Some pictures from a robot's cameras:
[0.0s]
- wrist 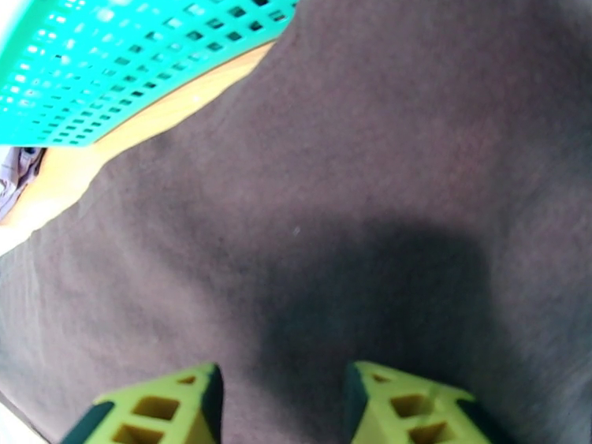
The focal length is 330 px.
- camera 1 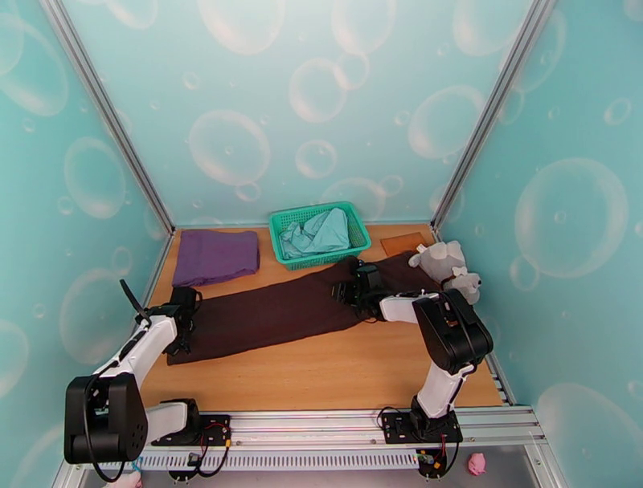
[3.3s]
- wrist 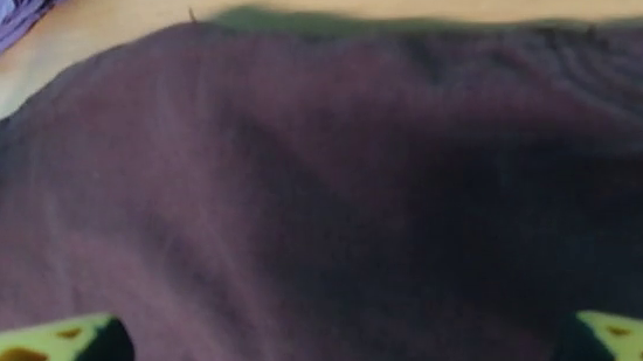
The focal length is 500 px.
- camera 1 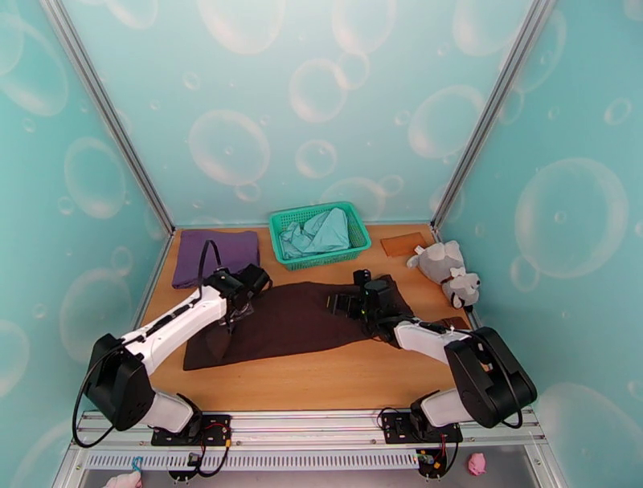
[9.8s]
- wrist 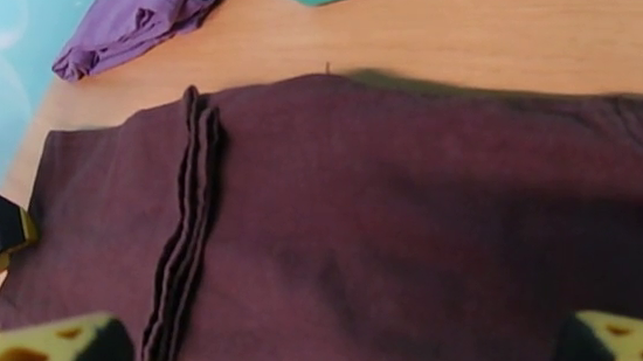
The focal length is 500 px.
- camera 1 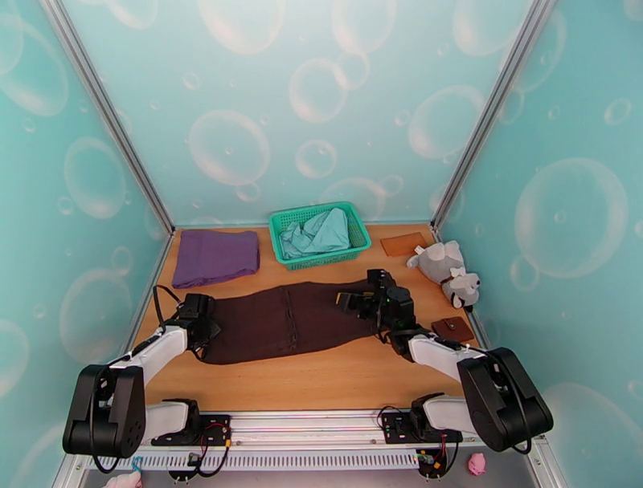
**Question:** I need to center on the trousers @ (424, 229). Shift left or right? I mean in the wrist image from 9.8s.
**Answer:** Right, I think.

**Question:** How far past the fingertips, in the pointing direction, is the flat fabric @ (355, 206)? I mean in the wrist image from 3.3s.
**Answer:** Approx. 0.058m.

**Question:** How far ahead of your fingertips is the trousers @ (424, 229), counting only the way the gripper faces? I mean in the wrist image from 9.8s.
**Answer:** The trousers @ (424, 229) is 0.083m ahead.

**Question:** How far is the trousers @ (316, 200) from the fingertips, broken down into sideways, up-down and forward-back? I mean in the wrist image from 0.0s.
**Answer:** The move is 0.008m right, 0.038m up and 0.042m forward.

